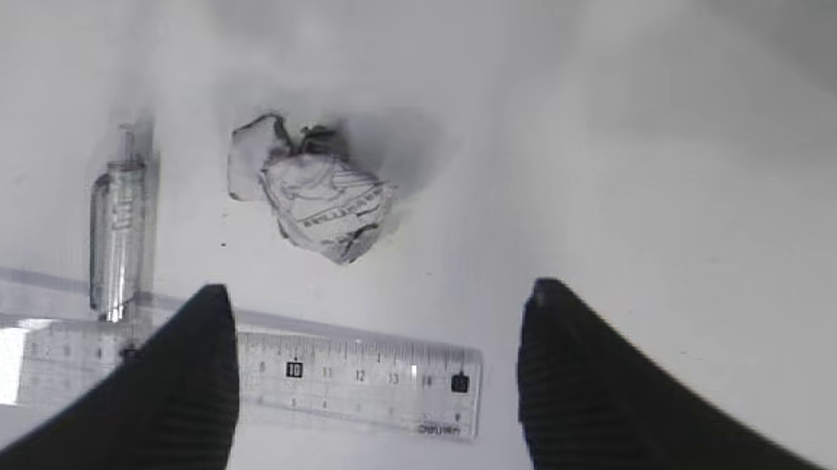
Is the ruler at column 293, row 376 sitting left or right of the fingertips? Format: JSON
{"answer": "left"}
